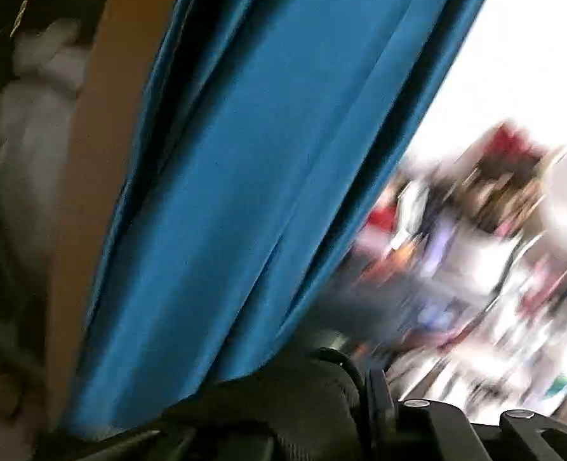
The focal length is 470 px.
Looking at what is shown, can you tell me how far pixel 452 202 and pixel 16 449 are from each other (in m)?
1.310

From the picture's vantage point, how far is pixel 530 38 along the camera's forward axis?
81.5 cm

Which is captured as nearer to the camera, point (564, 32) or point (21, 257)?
point (564, 32)

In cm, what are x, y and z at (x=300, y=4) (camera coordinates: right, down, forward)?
(0.8, -17.9, 34.5)

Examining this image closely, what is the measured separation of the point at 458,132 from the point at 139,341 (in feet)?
2.443

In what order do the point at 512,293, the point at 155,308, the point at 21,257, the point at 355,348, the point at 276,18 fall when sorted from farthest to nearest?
the point at 21,257, the point at 512,293, the point at 355,348, the point at 155,308, the point at 276,18

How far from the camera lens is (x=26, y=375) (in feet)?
4.287

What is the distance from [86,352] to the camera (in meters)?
0.508

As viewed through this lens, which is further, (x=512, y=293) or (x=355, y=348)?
(x=512, y=293)

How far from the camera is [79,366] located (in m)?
0.523

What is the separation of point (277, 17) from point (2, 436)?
4.450 feet

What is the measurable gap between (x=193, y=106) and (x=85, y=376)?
1.122ft

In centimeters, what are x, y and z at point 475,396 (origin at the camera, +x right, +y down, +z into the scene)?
(25.4, 22.2, 56.7)

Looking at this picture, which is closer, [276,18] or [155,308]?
[276,18]

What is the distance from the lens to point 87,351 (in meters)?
0.508

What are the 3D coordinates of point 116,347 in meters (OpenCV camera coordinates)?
(-0.187, 0.124, 0.486)

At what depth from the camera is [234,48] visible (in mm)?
362

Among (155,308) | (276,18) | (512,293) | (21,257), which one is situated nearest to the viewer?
(276,18)

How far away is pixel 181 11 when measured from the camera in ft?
1.158

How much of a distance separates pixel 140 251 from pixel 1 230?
40.97 inches

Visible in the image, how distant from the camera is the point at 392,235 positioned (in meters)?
0.832

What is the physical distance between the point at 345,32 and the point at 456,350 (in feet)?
1.629

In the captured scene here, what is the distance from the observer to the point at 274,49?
1.185 ft
